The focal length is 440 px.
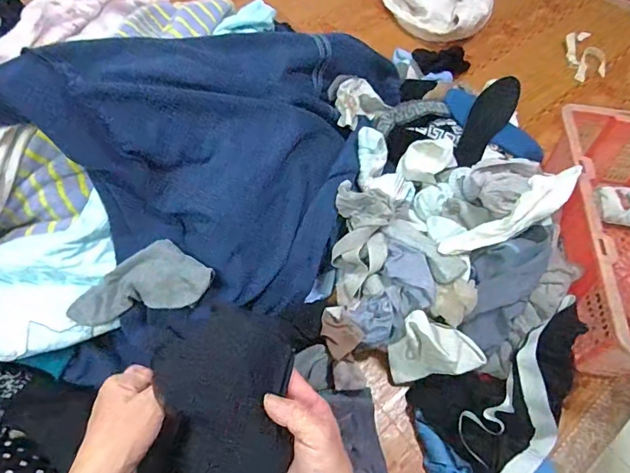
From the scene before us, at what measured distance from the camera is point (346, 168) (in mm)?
708

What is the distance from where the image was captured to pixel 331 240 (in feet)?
2.23

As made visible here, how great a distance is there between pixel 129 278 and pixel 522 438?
1.811 feet

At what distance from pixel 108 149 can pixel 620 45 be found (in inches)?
48.10

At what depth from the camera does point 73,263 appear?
572mm

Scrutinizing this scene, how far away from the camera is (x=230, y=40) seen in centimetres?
68.1

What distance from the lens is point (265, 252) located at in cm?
63.3

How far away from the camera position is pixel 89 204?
1.886ft

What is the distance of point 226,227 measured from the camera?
0.61 metres

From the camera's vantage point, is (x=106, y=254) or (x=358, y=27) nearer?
(x=106, y=254)

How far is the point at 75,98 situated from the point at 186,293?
0.27 m

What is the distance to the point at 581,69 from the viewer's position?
1042mm

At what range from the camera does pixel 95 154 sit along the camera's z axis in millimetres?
543

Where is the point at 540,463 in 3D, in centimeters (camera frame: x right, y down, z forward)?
(29.0, 29.1, 56.2)

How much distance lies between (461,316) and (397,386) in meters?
0.14

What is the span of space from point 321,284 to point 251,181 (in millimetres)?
206

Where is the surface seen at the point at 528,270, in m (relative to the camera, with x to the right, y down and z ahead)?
(0.291, 0.046, 0.596)

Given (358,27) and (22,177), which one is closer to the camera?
(22,177)

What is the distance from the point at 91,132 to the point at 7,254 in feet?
0.69

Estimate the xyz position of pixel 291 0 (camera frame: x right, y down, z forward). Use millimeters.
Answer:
(-62, -620, 1151)
